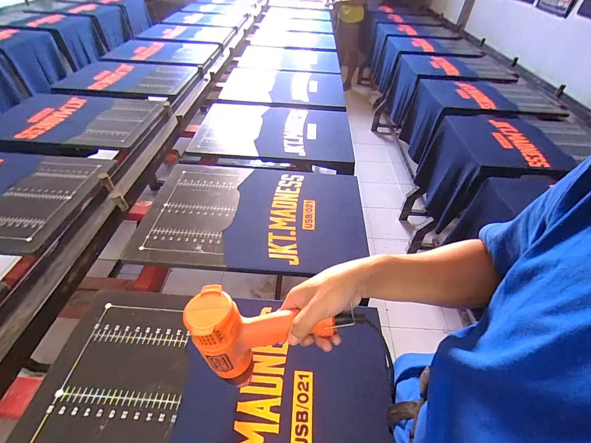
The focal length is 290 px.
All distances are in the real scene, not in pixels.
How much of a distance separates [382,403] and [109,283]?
0.707 m

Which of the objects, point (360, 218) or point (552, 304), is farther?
point (360, 218)

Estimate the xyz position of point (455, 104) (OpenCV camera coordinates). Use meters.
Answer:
(0.842, -0.620, 1.516)

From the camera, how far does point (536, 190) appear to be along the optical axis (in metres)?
1.068

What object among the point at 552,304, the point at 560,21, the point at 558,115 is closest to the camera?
the point at 552,304

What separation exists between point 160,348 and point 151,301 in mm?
109

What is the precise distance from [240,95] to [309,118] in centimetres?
50.4

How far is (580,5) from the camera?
5.301 ft

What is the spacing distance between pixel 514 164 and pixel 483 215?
218 mm

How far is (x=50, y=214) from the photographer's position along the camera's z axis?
803mm

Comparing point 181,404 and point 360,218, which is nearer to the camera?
point 181,404

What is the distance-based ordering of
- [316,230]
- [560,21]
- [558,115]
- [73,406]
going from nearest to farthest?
1. [73,406]
2. [316,230]
3. [558,115]
4. [560,21]

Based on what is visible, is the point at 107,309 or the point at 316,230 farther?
the point at 316,230

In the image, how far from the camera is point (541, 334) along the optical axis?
0.230 meters

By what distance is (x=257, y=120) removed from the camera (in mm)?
1301

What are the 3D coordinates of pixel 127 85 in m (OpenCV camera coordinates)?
(-0.934, -0.761, 1.603)

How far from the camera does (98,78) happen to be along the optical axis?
1.576 meters

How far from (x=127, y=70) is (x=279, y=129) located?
1.127 m

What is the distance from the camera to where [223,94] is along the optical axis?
1516 millimetres

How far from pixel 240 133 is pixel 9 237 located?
901 mm

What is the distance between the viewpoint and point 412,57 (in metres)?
1.990

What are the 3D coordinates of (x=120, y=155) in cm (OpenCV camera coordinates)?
(-64.2, -24.4, 105.7)

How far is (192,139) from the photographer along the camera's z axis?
1185mm
